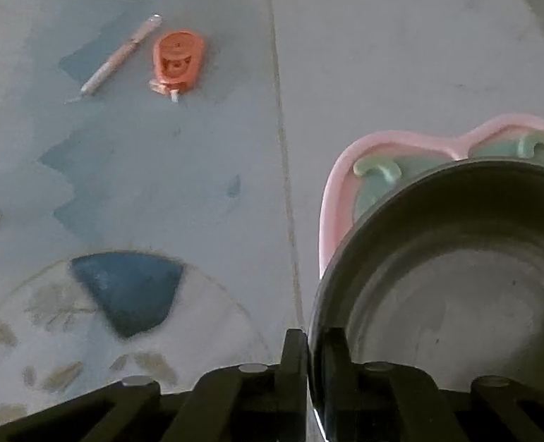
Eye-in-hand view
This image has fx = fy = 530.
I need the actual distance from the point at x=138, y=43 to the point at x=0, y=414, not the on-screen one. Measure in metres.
about 0.392m
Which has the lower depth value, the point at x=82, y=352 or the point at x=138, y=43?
the point at x=82, y=352
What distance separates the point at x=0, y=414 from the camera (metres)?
about 0.340m
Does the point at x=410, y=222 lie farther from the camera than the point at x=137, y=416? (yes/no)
yes
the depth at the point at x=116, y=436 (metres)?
about 0.076m
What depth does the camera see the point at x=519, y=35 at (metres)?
about 0.533m
